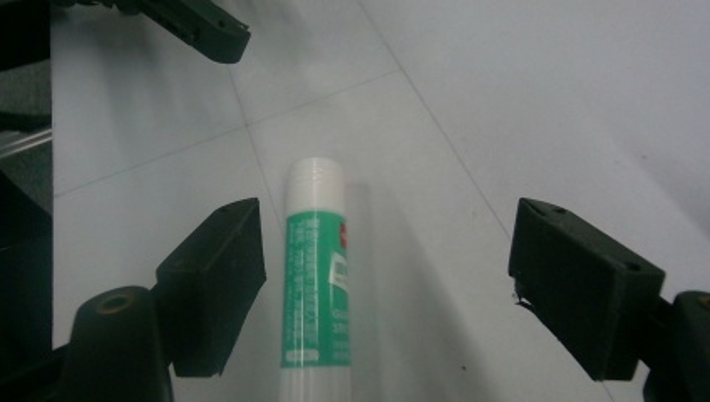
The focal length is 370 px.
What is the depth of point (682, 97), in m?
0.182
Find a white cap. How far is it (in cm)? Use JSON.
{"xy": [317, 188], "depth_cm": 14.6}
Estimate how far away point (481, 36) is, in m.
0.210
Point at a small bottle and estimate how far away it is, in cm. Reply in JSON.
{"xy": [317, 317], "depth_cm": 12.5}
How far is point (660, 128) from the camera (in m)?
0.175
